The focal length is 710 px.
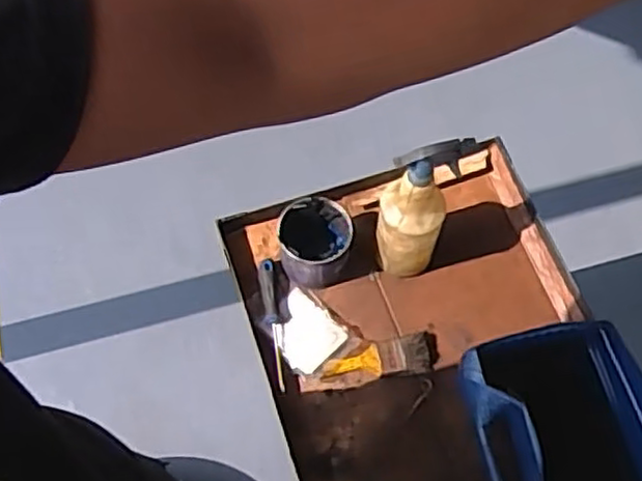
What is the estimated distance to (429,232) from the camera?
2.932ft

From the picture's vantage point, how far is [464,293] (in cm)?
102.2

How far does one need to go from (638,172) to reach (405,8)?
1.92 m

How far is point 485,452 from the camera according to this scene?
85.7 cm

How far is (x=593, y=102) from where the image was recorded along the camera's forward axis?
7.000 ft

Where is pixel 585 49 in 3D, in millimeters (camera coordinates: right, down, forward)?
(780, -564, 2090)

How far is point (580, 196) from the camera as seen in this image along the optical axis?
6.359 feet

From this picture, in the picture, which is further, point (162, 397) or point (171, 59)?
point (162, 397)

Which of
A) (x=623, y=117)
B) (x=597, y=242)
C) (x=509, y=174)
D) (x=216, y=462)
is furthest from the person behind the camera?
(x=623, y=117)

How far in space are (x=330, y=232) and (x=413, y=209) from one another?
0.591ft

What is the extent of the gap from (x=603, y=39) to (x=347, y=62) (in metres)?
2.03

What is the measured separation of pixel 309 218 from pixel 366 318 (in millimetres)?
166

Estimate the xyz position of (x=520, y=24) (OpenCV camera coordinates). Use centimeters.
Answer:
(7.4, -8.0, 26.3)

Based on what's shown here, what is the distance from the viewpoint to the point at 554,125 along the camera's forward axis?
218.4 cm

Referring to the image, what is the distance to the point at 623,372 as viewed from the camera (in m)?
0.92

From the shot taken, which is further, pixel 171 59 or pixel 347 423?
pixel 347 423

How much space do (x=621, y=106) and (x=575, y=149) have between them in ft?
0.59

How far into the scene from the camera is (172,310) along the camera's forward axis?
71.63 inches

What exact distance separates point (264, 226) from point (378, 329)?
0.22 metres

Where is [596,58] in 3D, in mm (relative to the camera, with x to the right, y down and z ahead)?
(814, -537, 2092)

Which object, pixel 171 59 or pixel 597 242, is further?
pixel 597 242

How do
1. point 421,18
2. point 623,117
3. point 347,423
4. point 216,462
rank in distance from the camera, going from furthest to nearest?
point 623,117 > point 216,462 > point 347,423 > point 421,18

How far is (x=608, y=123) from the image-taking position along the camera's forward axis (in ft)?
6.97
